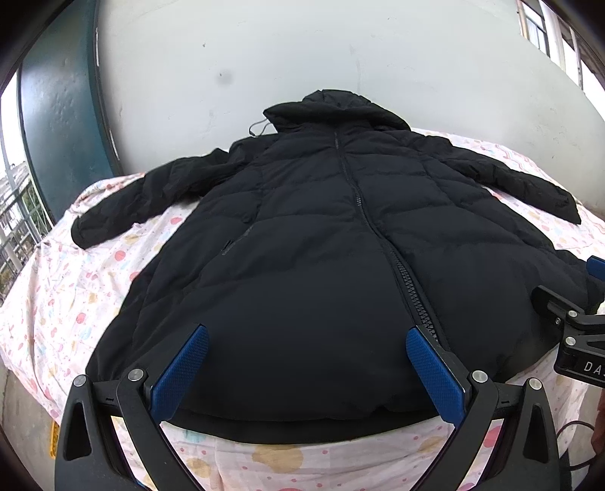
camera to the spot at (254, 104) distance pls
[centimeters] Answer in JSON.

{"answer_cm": 61.3}

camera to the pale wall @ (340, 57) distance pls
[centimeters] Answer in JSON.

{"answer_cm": 51.4}

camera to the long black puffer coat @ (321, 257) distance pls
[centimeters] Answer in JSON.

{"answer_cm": 19.3}

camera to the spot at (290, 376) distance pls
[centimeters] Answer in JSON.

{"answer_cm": 11.0}

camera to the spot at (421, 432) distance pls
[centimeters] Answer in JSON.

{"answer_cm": 10.3}

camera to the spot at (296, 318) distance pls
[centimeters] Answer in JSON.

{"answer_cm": 13.4}

